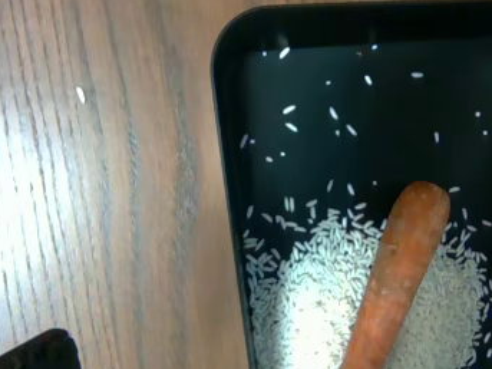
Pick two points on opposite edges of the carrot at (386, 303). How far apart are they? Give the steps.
True size ≈ 2.1 cm
Endpoints: (365, 296), (407, 311)
Size in the image = √((407 − 365)² + (311 − 296)²) = 45 px
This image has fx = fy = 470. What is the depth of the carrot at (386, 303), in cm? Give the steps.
Distance = focal length × true size ÷ size in the image = 470 × 2.1 ÷ 45 = 21.9 cm
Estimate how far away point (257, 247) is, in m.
0.231
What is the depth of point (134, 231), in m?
0.221
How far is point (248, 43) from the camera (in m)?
0.210
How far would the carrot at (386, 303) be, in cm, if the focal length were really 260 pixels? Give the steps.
Distance = focal length × true size ÷ size in the image = 260 × 2.1 ÷ 45 = 12.1 cm
